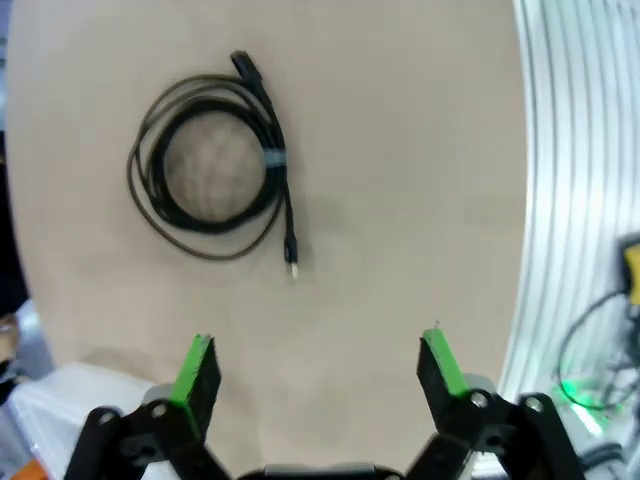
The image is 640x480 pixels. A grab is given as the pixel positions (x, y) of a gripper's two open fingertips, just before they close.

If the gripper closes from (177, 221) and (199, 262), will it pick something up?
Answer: No

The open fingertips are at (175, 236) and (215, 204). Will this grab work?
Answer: Yes

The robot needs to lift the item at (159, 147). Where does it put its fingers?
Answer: [[241, 192], [254, 233]]

